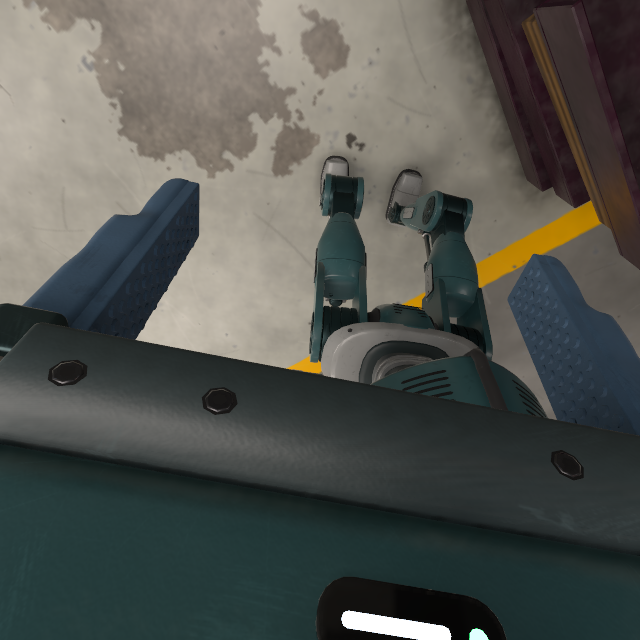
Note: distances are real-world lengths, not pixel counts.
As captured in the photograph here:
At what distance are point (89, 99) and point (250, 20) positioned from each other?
1.887 feet

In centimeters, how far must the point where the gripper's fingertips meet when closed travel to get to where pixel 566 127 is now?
117.4

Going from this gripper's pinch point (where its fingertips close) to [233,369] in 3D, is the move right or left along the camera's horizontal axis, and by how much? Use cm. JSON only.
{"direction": "left", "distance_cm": 2.7}

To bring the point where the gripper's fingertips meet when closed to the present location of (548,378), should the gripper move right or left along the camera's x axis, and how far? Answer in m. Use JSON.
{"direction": "right", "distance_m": 0.049}

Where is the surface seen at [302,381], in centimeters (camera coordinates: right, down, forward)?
(-0.3, 0.9, 6.6)

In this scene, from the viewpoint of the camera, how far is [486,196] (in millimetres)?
1577

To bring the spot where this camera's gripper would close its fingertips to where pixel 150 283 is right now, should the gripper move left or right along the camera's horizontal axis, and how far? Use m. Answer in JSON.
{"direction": "left", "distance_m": 0.058}

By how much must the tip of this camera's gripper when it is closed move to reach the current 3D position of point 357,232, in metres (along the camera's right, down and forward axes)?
(0.069, -0.170, 0.835)

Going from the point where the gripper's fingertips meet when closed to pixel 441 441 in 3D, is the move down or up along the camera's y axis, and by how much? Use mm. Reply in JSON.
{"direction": "down", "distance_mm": 43}

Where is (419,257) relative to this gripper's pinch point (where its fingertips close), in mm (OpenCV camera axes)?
(373, -217, 1563)

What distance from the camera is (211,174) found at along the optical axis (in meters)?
1.542

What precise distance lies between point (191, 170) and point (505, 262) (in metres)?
1.225

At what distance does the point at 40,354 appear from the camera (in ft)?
0.201

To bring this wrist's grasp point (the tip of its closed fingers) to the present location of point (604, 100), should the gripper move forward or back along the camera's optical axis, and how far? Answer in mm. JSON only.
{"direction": "forward", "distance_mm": 643}

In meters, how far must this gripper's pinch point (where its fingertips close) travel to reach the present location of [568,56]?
0.928

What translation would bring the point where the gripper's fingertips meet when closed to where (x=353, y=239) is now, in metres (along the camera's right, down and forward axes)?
(0.058, -0.149, 0.808)

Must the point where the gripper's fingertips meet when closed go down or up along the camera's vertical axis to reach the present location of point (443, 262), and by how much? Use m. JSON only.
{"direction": "up", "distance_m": 0.101}

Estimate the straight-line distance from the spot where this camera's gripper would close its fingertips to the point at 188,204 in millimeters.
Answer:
57

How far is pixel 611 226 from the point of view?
1.083 m

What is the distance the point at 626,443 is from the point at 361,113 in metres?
1.528
